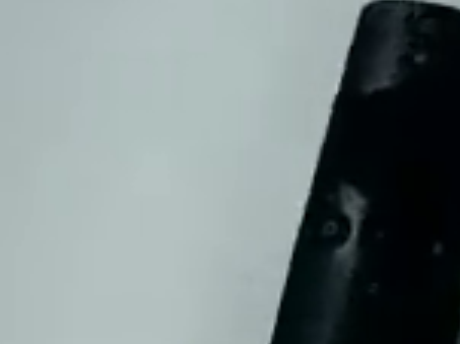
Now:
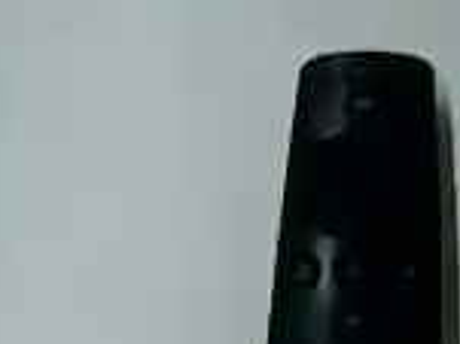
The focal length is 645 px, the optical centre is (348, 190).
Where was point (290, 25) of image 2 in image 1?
out of view
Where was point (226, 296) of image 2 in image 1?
out of view
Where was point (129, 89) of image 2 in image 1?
out of view
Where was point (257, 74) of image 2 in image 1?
out of view
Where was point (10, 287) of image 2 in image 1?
out of view
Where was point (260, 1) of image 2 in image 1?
out of view
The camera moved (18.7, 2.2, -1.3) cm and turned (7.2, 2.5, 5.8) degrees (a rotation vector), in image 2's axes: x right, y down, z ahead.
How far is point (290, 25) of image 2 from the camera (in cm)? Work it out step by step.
In image 1: out of view, so can't triangulate
Depth ≈ 20.5 cm
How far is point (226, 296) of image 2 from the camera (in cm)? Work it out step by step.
In image 1: out of view, so can't triangulate
Depth ≈ 15.8 cm
